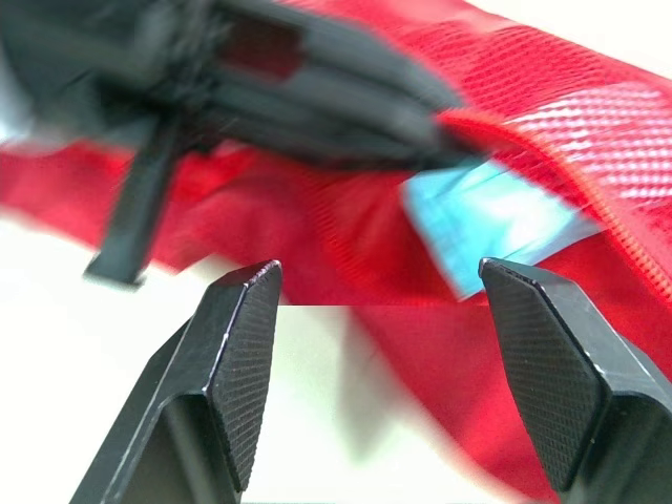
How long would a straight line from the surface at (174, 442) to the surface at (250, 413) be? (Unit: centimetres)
approx 1.6 centimetres
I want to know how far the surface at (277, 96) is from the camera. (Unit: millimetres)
It's about 95 millimetres away.
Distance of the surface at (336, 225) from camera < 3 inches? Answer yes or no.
no
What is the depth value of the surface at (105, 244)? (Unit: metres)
It's about 0.101 metres away.
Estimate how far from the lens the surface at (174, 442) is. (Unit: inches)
2.3 inches.
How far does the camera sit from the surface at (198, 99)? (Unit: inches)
Close to 3.8 inches.
